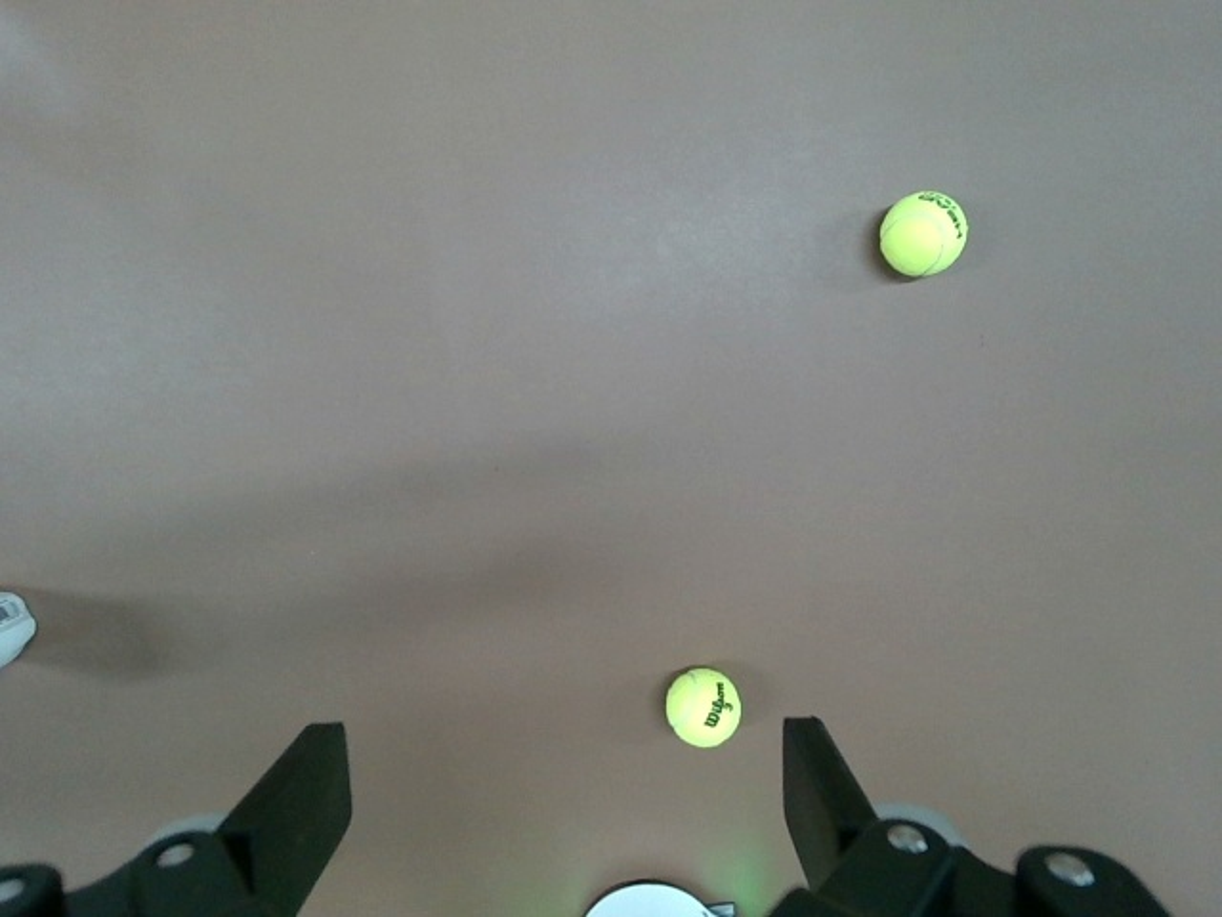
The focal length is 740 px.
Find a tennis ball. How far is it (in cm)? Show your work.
Location: (923, 234)
Edge pixels: (881, 234), (967, 234)
Span in pixels = 967 − 881 = 86 px
Actual span ≈ 6.5 cm
Depth = focal length × actual span ÷ span in pixels = 740 × 6.5 ÷ 86 = 55.9 cm
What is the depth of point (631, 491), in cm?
67.9
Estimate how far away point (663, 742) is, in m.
0.72
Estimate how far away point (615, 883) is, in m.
0.75
